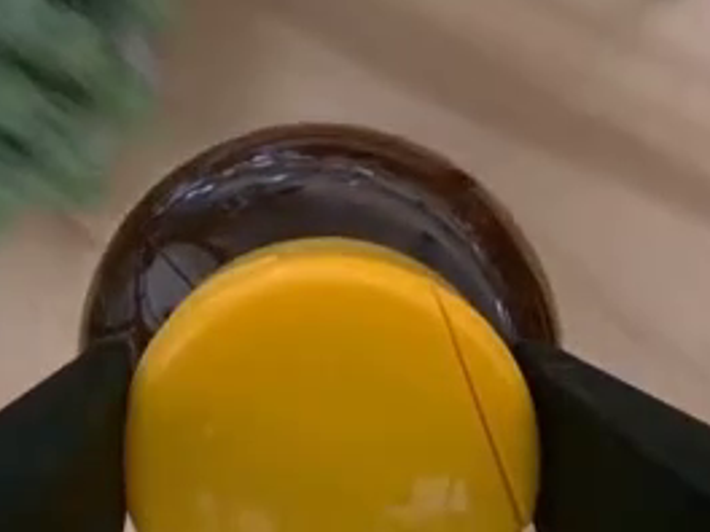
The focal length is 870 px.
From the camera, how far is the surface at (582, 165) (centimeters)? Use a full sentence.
The camera is separated from the surface at (582, 165) by 31.8cm.
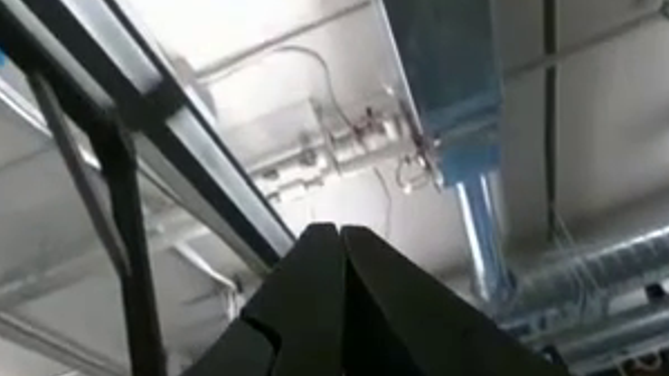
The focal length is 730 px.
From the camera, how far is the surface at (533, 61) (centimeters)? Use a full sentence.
The camera is separated from the surface at (533, 61) by 319.1cm.
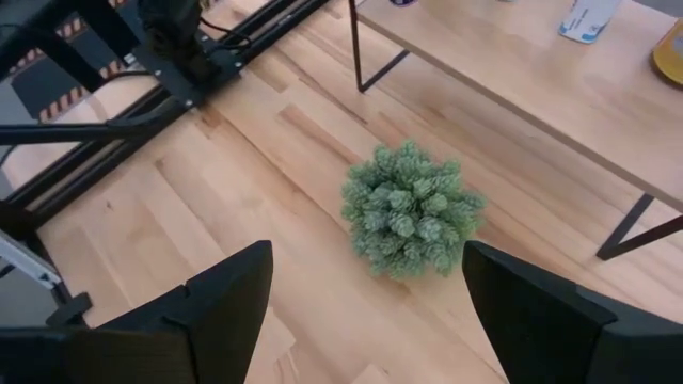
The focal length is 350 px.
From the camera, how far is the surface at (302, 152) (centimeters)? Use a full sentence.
The camera is separated from the surface at (302, 152) by 53.3cm.
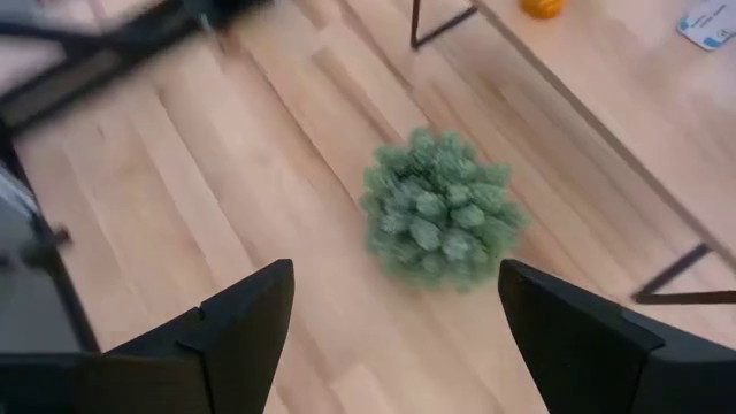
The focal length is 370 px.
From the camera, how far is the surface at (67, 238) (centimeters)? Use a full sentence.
The camera is separated from the surface at (67, 238) by 46.1cm.
